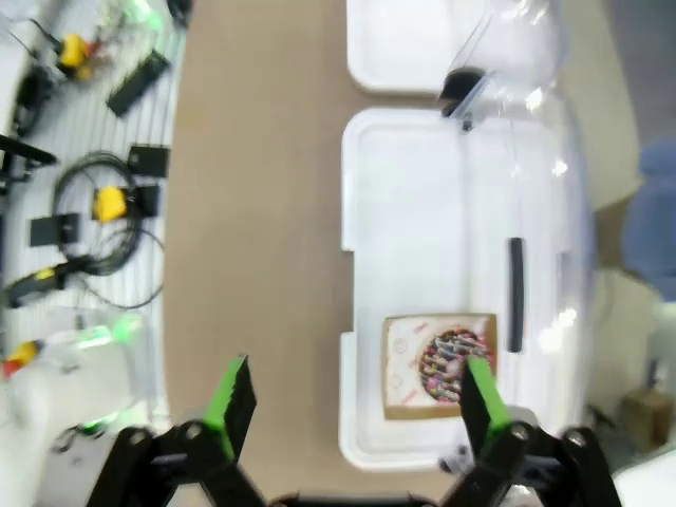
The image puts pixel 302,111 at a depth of 484 mm.
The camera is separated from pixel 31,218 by 618 mm.
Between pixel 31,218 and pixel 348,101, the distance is 691 mm.
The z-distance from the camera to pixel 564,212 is 465 mm.
